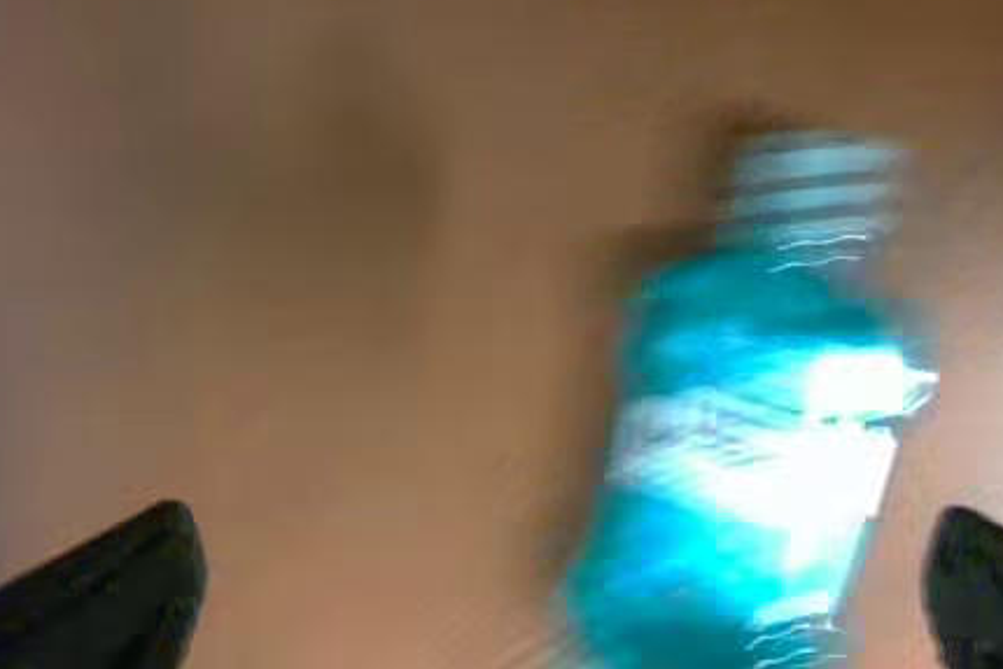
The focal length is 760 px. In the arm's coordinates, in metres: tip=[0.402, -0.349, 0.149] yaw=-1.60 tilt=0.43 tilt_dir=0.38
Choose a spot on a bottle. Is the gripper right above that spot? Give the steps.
Bottle: pixel (754, 434)
Where the gripper would land: (639, 375)
Gap right in the picture ~ 0.031 m
Gap up in the picture ~ -0.015 m
Picture right, in the arm's axes = (cos(yaw), sin(yaw)) = (cos(-1.60), sin(-1.60)) = (-0.029, -1.000)
Picture up, in the arm's axes = (-sin(yaw), cos(yaw)) = (1.000, -0.029)
Move = gap right * picture right + gap up * picture up = 0.031 * (-0.029, -1.000) + (-0.015) * (1.000, -0.029) = (-0.016, -0.031) m
Goal = tip + move = (0.402, -0.349) + (-0.016, -0.031) = (0.386, -0.380) m
Length of the move = sqrt((-0.016)**2 + (-0.031)**2) = 0.035 m
Lined up (within 0.02 m)? 0.035 >= 0.02, so no
